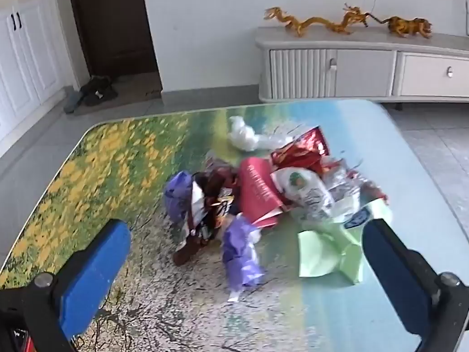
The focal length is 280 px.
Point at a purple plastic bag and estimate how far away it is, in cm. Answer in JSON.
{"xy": [176, 194], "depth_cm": 27.1}
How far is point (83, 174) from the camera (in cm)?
39.1
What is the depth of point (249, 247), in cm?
22.8
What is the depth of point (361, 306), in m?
0.20
